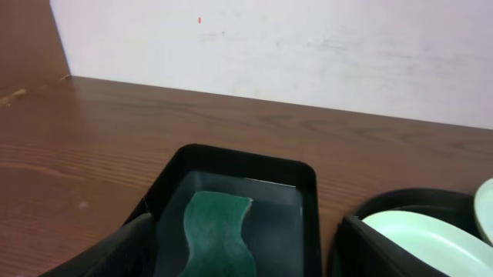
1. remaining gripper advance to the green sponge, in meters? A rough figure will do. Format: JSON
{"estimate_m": 0.09}
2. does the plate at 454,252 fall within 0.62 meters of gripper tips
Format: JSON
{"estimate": true}
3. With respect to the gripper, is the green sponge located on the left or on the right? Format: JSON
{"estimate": "left"}
